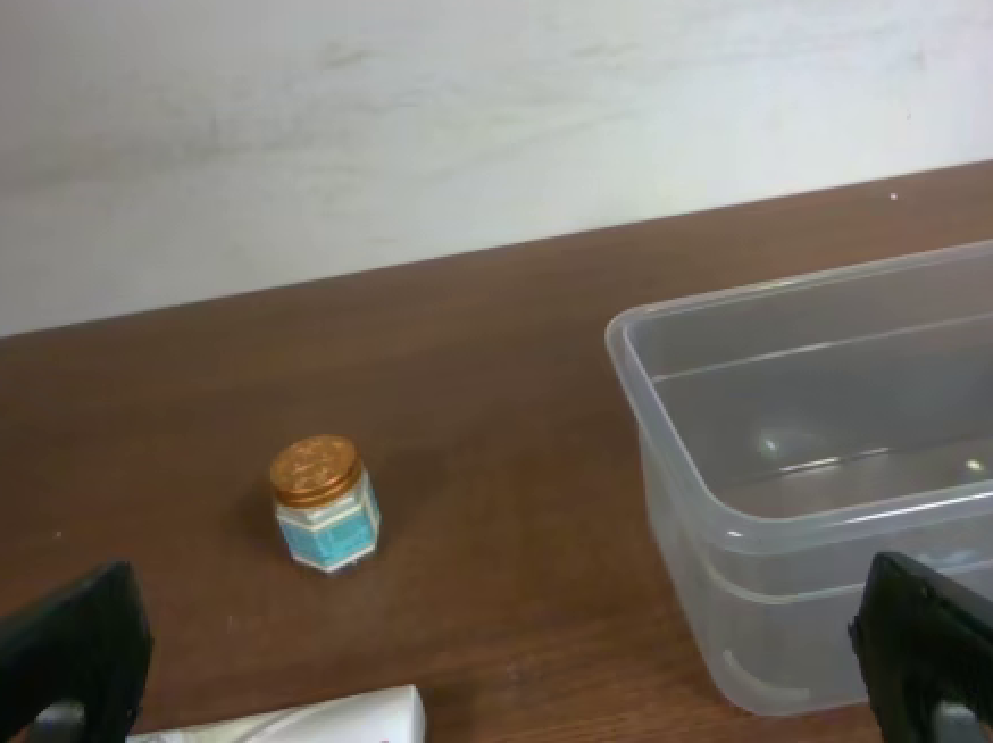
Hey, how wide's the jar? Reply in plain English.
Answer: A gripper closing on the jar needs an opening of about 4.2 centimeters.
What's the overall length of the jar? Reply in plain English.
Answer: A ruler laid along the jar would read about 6.0 centimeters.
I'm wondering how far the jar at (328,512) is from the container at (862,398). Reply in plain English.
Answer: A string stretched from the container at (862,398) to the jar at (328,512) would measure 24.3 centimeters.
